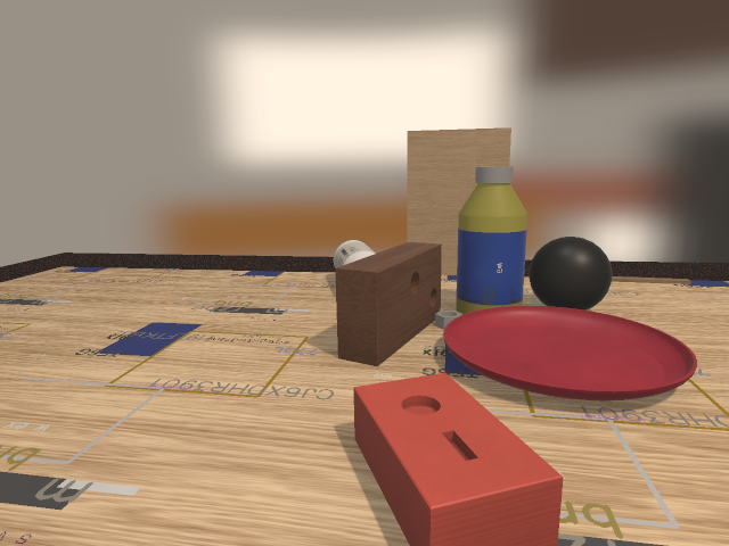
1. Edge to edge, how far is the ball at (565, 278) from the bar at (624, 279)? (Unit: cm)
around 11.1 centimetres
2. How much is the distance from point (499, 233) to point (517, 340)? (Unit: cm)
around 8.8 centimetres
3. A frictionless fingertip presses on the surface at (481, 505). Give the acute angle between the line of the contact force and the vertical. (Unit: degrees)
around 90 degrees
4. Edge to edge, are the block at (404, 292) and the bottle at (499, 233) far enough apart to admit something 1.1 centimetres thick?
yes
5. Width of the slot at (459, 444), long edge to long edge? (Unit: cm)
around 0.5 centimetres
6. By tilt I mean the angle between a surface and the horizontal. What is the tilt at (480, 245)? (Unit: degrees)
around 90 degrees
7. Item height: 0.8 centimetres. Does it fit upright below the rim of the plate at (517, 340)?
yes
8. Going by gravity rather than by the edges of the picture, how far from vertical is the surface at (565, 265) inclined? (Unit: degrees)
around 25 degrees
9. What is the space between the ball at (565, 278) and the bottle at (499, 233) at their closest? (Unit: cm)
around 0.8 centimetres
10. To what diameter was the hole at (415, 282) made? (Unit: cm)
around 1.7 centimetres
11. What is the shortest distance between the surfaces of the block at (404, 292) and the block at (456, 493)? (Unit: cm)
around 7.7 centimetres
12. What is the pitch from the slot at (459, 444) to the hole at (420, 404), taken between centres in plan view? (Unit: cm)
around 3.2 centimetres
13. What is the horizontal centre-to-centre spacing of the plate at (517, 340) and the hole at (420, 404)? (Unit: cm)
around 15.0 centimetres
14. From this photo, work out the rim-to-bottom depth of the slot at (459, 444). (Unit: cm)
around 0.5 centimetres
